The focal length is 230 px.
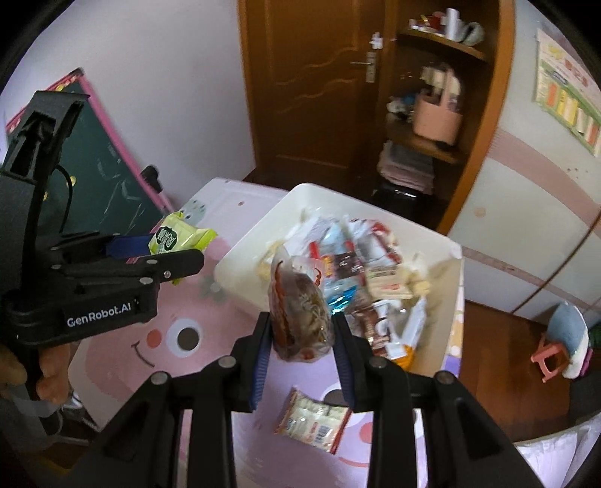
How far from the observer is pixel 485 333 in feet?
3.04

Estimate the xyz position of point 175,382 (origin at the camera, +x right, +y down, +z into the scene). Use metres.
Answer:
(-0.045, 0.044, 0.064)

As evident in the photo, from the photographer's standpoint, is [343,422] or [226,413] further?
[343,422]

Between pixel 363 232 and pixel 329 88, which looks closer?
pixel 363 232

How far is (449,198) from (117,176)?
1.13 metres

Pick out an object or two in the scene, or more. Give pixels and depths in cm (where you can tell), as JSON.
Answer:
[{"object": "soft pink mat", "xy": [113, 360]}, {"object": "white bin", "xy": [240, 252], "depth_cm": 33.2}]

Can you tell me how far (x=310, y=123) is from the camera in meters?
1.29

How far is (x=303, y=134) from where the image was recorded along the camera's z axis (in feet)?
4.48

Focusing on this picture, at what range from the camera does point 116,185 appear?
0.51m

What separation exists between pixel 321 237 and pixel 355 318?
0.15 meters

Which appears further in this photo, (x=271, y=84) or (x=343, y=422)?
(x=271, y=84)

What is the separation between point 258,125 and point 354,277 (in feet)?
4.92

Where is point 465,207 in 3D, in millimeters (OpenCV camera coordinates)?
(616, -191, 686)

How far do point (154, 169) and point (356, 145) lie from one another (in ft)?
3.81

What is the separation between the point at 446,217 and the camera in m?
0.74

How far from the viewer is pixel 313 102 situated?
1.17 metres

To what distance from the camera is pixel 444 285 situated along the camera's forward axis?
0.32m

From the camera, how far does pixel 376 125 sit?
1128 millimetres
